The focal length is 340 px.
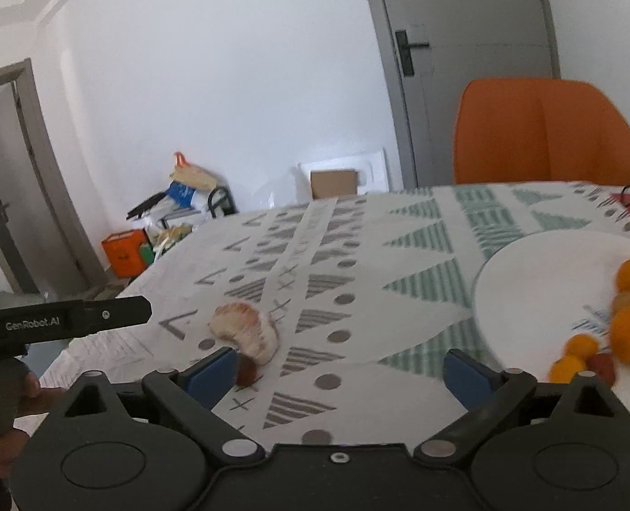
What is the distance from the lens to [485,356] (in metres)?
0.206

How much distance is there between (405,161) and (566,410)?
5.576 feet

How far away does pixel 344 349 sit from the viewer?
0.251 meters

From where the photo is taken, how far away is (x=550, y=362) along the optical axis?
17.4 cm

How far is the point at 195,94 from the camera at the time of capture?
5.684 feet

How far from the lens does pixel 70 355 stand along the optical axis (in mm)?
332

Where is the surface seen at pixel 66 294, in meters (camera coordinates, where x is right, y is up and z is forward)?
(-2.238, -0.317, 2.420)

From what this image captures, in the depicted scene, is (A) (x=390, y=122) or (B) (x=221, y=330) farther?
(A) (x=390, y=122)

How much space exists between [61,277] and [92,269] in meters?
0.350

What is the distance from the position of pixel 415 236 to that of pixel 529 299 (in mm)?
165

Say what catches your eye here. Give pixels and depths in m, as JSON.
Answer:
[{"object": "white plate", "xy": [534, 265], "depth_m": 0.236}]

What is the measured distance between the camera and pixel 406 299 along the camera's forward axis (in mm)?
281

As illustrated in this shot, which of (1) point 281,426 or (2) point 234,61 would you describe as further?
(2) point 234,61

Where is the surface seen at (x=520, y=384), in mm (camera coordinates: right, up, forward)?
(54, -34, 73)

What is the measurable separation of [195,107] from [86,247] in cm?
151.5

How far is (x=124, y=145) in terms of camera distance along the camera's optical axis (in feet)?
6.589

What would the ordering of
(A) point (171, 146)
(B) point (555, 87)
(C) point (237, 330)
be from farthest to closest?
(A) point (171, 146), (B) point (555, 87), (C) point (237, 330)

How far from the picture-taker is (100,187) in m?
2.257
